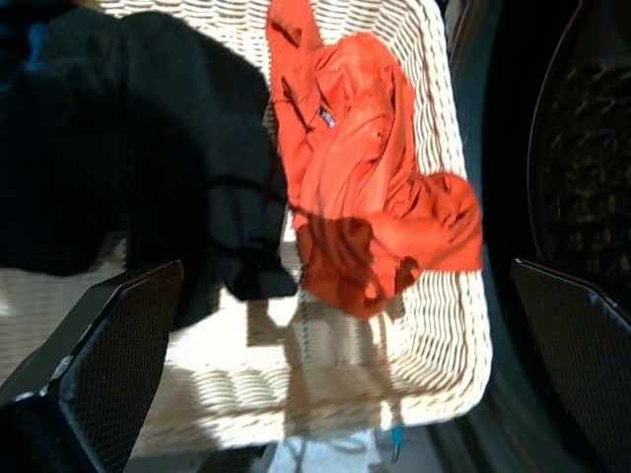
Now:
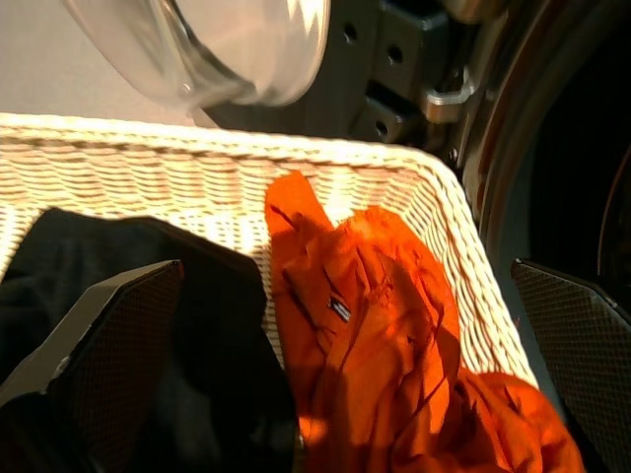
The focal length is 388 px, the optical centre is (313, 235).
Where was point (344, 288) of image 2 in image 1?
[332, 99]
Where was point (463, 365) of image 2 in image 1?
[417, 169]
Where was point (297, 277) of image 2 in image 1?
[294, 85]
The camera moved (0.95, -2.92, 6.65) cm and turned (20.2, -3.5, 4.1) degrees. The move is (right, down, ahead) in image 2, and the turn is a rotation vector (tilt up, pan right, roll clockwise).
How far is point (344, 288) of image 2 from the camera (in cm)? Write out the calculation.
In image 1: (332, 99)
Lens distortion: small
With the camera's turn undone = (332, 99) rotated by (-20.2, 3.5, -4.1) degrees = (350, 239)
Shift in y = 239 − 288 = -49 px
Pixels from centre = 239 − 235 = 4 px
Depth = (focal length × move down − pixels from centre × move ahead) / shift = (388 × (-2.92) − 4 × 6.65) / (-49) = (-1132.96 − 26.6) / (-49) = -1159.56 / (-49) = 23.7 cm
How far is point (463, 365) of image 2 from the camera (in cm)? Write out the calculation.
In image 1: (417, 169)
Lens distortion: small
With the camera's turn undone = (417, 169) rotated by (-20.2, 3.5, -4.1) degrees = (443, 299)
Shift in y = 299 − 365 = -66 px
Pixels from centre = 299 − 235 = 64 px
Depth = (focal length × move down − pixels from centre × move ahead) / shift = (388 × (-2.92) − 64 × 6.65) / (-66) = (-1132.96 − 425.6) / (-66) = -1558.56 / (-66) = 23.6 cm
